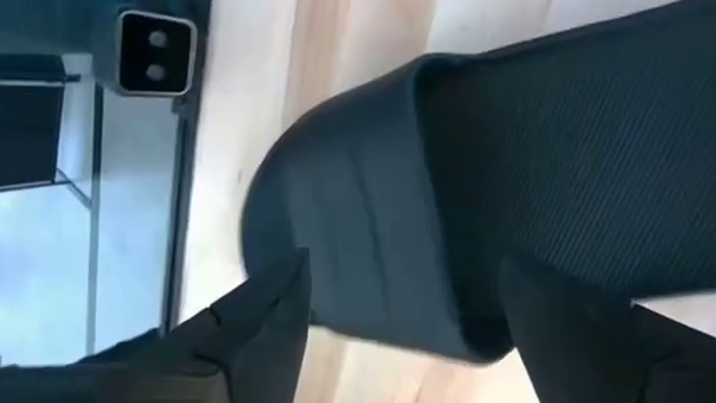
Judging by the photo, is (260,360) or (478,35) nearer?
(260,360)

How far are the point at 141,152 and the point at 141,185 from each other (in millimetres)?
146

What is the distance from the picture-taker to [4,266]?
116.59 inches

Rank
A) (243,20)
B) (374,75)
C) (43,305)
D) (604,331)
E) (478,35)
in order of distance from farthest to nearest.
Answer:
(43,305) > (243,20) > (374,75) > (478,35) > (604,331)

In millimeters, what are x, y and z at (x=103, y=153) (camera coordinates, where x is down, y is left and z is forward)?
(-222, 1167, 2111)

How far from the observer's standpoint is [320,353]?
0.918 feet

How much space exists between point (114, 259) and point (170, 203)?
2141mm

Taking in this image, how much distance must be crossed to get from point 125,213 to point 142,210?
142mm

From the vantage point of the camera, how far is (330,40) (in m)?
0.229

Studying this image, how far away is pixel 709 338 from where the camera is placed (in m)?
0.061

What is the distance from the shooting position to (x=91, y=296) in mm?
2398

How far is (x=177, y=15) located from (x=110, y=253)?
7.412 feet

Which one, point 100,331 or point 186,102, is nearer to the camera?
point 186,102

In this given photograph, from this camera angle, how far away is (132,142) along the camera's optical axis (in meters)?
1.966

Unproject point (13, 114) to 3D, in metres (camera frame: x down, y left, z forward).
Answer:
(-0.396, 1.562, 2.091)

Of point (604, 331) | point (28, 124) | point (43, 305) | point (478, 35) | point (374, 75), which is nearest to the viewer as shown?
point (604, 331)

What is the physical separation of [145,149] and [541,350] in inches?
81.56

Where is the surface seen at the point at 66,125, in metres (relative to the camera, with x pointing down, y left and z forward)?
(-0.374, 1.435, 2.261)

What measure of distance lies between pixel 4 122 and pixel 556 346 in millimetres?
2591

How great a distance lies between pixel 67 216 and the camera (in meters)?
2.399

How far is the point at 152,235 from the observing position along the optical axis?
6.513 ft

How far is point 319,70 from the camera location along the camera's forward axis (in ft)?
0.776

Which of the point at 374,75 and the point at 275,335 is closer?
the point at 275,335
